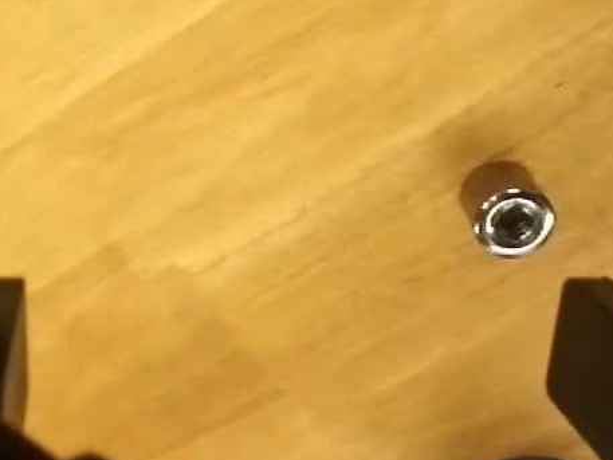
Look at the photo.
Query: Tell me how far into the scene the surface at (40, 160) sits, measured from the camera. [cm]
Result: From the lens, the surface at (40, 160) is about 38.6 cm away.
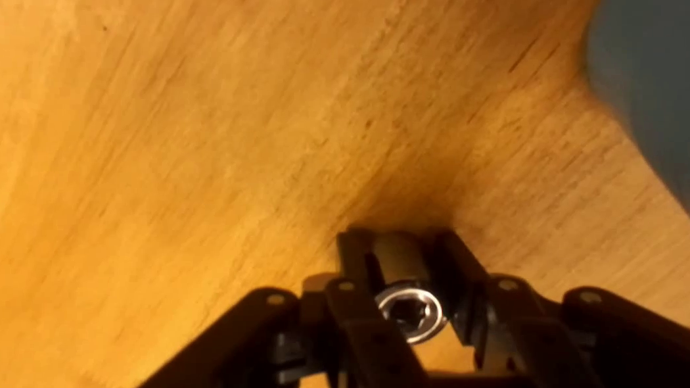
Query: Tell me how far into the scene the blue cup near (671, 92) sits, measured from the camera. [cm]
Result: From the lens, the blue cup near (671, 92) is about 9.4 cm away.
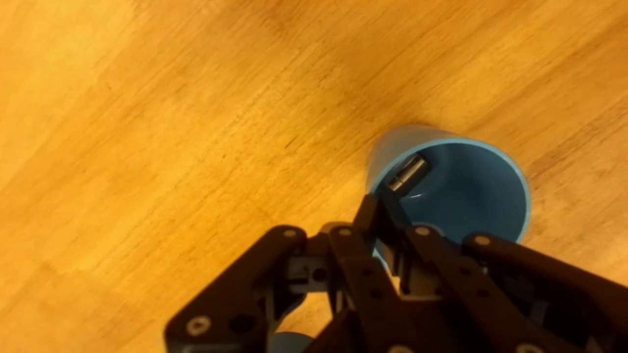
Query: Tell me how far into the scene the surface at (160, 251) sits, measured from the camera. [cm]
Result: From the lens, the surface at (160, 251) is about 28.8 cm away.
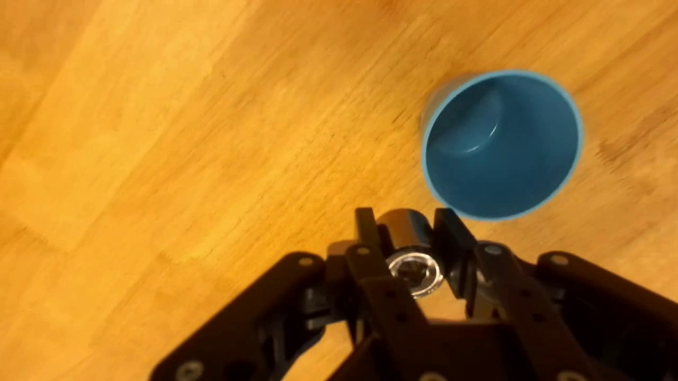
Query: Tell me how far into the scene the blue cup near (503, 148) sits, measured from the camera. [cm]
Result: From the lens, the blue cup near (503, 148) is about 25.9 cm away.
